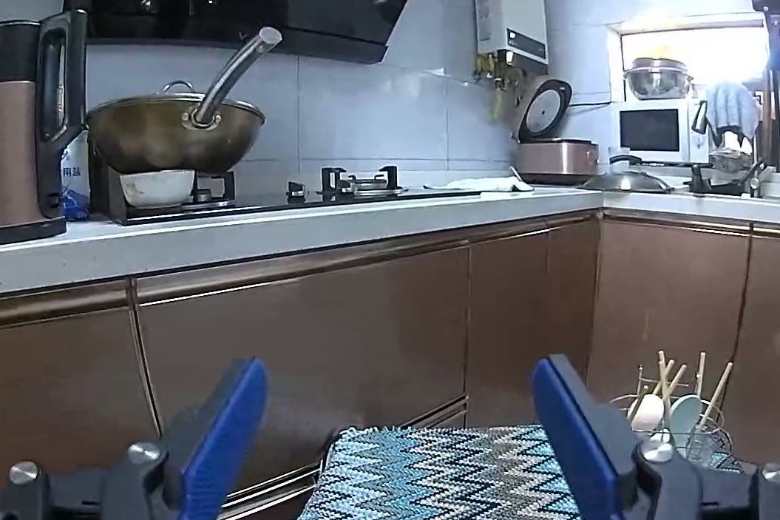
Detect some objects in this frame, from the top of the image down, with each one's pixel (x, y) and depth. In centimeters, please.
- white microwave: [676, 132], 142.1 cm
- brown wok: [209, 133], 63.0 cm
- rice cooker: [541, 157], 161.8 cm
- white bowl: [168, 188], 55.8 cm
- gas stove: [212, 195], 79.9 cm
- white bowl: [648, 416], 42.0 cm

